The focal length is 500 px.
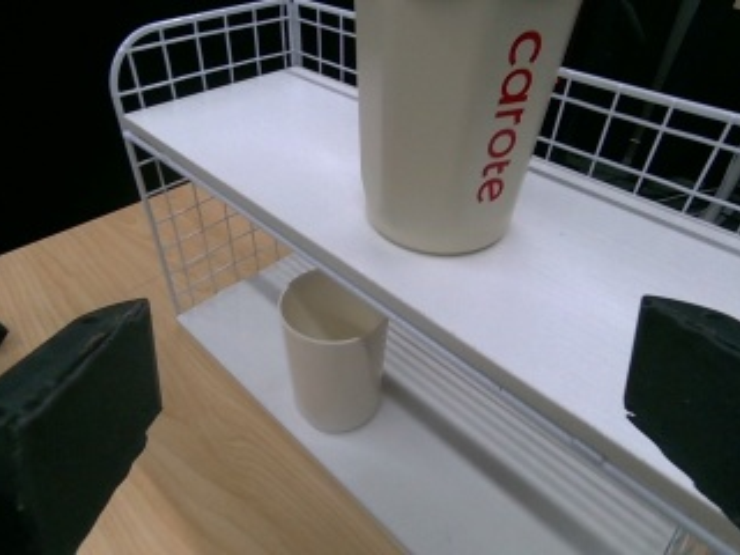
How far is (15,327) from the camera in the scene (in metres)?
0.451

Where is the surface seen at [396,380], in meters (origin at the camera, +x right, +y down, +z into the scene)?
(0.021, 0.082, 0.401)

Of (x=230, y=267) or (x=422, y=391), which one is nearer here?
(x=422, y=391)

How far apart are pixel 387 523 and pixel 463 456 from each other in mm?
72

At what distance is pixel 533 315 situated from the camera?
19.7 centimetres

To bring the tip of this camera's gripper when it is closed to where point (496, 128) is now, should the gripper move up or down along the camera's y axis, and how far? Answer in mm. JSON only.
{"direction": "up", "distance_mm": 60}

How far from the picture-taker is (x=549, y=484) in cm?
34.0

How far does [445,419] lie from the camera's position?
375mm

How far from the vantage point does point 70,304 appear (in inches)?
18.74

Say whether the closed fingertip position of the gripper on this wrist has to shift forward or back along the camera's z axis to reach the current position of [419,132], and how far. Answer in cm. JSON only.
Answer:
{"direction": "forward", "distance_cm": 7.4}

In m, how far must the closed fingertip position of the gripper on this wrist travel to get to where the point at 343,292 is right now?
0.244

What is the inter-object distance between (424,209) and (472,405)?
0.225m

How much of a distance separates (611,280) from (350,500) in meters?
0.228

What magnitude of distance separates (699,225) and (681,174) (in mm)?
2145

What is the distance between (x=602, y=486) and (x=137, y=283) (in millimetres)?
444

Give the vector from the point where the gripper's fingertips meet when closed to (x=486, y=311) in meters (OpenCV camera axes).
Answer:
(0.042, 0.007, 0.086)

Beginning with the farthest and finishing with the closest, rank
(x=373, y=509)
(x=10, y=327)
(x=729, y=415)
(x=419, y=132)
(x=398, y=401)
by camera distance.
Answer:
(x=10, y=327), (x=398, y=401), (x=373, y=509), (x=419, y=132), (x=729, y=415)

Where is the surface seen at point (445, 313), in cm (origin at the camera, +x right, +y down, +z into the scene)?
(2.9, 1.4, 19.6)

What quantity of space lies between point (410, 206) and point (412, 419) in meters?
0.212

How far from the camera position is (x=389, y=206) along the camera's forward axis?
0.216 meters

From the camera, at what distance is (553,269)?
0.220m

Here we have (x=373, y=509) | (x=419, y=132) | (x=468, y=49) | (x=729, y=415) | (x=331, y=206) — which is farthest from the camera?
(x=373, y=509)

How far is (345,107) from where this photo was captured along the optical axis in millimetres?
348

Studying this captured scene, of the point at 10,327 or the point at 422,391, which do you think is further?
the point at 10,327

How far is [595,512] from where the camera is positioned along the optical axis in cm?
32.7

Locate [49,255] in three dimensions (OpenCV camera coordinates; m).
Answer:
(-0.351, -0.024, 0.531)

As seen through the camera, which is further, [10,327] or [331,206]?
[10,327]
